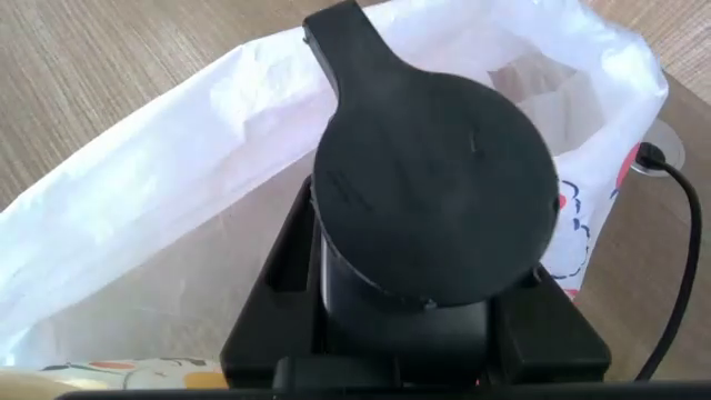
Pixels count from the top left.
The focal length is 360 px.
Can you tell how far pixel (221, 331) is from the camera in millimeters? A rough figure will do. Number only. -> 207
